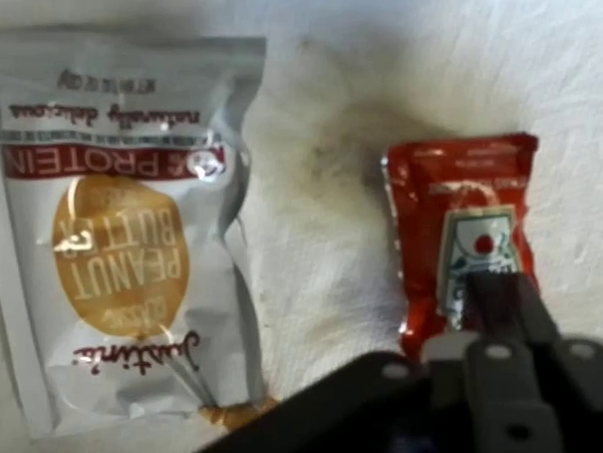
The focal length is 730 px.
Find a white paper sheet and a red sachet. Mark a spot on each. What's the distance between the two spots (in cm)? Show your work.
White paper sheet: pixel (527, 24), depth ≈ 16.7 cm
Red sachet: pixel (456, 179), depth ≈ 17.4 cm
Offset in the image plane ≈ 3.8 cm
Depth offset = 17.4 - 16.7 = 0.7 cm
Straight-line distance = sqrt(offset in the image plane^2 + depth offset^2) = sqrt(3.8^2 + 0.7^2) = 3.9 cm
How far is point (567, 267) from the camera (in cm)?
19.1
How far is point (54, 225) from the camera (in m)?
0.171
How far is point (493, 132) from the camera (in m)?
0.178
